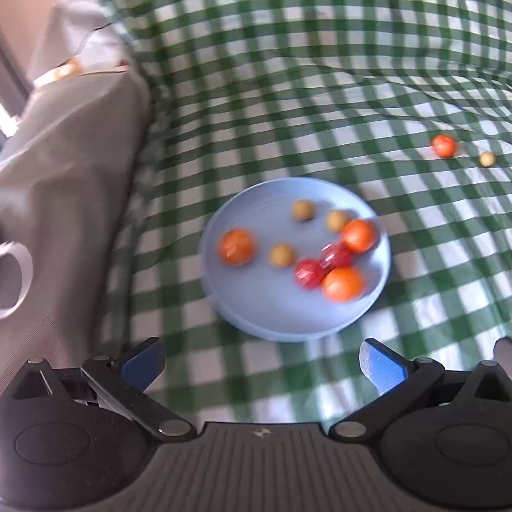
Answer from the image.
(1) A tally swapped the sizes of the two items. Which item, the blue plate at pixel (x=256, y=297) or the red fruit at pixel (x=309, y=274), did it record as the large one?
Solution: the red fruit
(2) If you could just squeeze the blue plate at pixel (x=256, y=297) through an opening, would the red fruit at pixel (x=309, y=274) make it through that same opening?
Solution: yes
